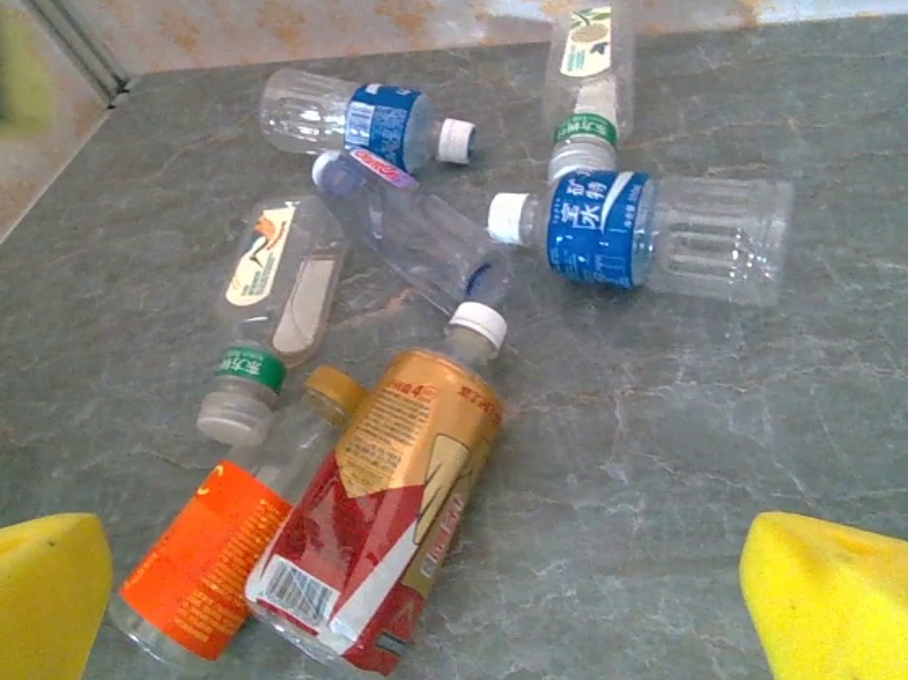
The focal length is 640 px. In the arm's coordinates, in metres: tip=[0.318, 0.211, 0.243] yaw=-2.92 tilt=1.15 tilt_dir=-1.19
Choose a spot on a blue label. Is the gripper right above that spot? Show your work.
Blue label: pixel (596, 204)
Where the gripper would land: below the image
Gap right in the image ~ 0.043 m
Gap up in the image ~ 0.218 m
Image right, in the arm's axes = (cos(yaw), sin(yaw)) = (cos(-2.92), sin(-2.92)) = (-0.976, -0.220)
Image up, in the arm's axes = (-sin(yaw), cos(yaw)) = (0.220, -0.976)
Move = gap right * image right + gap up * image up = 0.043 * (-0.976, -0.220) + 0.218 * (0.220, -0.976) = (0.006, -0.222) m
Goal = tip + move = (0.318, 0.211) + (0.006, -0.222) = (0.324, -0.011) m
Length of the move = sqrt(0.006**2 + (-0.222)**2) = 0.222 m
Lined up (within 0.02 m)? 0.222 >= 0.02, so no
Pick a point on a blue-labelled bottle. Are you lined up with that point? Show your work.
Blue-labelled bottle: pixel (313, 114)
Where the gripper would land: below the image
Gap right in the image ~ -0.138 m
Gap up in the image ~ 0.369 m
Image right, in the arm's axes = (cos(yaw), sin(yaw)) = (cos(-2.92), sin(-2.92)) = (-0.976, -0.220)
Image up, in the arm's axes = (-sin(yaw), cos(yaw)) = (0.220, -0.976)
Move = gap right * image right + gap up * image up = -0.138 * (-0.976, -0.220) + 0.369 * (0.220, -0.976) = (0.216, -0.330) m
Goal = tip + move = (0.318, 0.211) + (0.216, -0.330) = (0.534, -0.119) m
Length of the move = sqrt(0.216**2 + (-0.330)**2) = 0.394 m
Lined up (within 0.02 m)? 0.394 >= 0.02, so no
